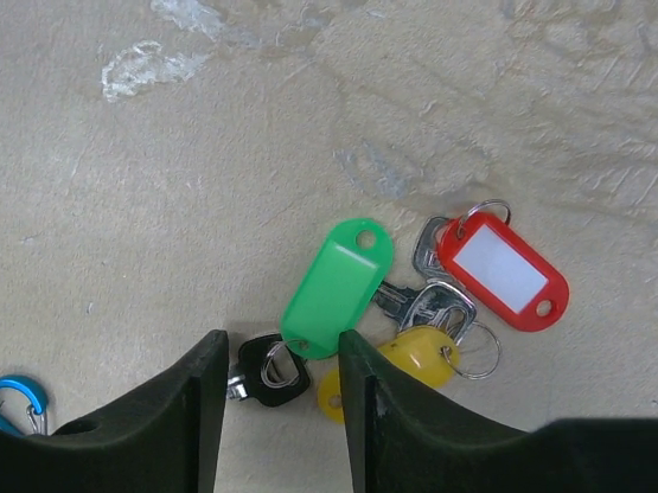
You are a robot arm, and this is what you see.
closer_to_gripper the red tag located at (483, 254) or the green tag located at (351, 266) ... the green tag
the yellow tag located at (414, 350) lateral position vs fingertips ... 4.2 cm right
